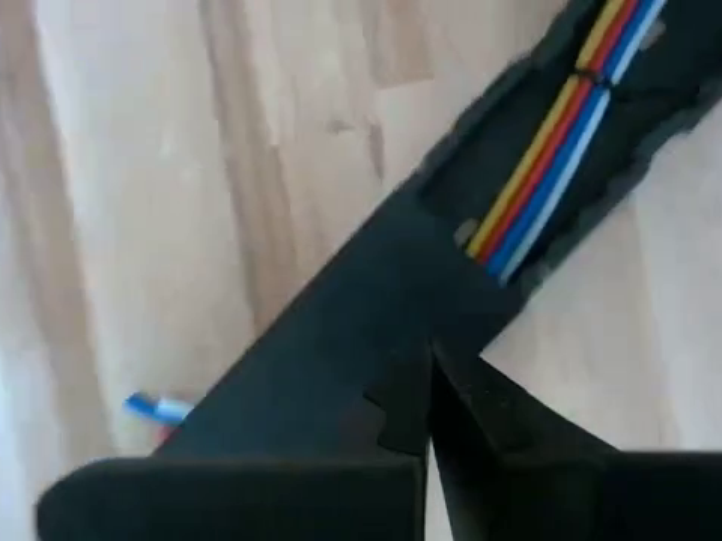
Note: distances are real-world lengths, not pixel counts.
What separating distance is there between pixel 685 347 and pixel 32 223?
0.274m

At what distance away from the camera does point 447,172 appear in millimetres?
183

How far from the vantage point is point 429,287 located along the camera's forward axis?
0.181 m

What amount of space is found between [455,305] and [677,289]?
91 mm

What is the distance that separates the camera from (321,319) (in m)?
0.187

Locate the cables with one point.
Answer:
(567, 122)

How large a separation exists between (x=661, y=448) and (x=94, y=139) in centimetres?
26.6

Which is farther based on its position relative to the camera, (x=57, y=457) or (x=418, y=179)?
(x=57, y=457)

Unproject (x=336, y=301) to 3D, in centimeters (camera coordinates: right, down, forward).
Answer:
(-0.9, 1.2, 18.6)

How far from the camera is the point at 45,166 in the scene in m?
0.212

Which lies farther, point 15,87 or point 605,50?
point 15,87

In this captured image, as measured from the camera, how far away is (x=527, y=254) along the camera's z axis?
0.588ft

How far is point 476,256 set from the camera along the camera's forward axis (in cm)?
18.0

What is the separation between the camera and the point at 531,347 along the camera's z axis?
19.2 centimetres

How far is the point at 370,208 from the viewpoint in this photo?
0.640ft

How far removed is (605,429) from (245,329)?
14.9 centimetres

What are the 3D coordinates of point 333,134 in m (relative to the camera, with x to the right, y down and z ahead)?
(-0.011, -0.055, 0.198)
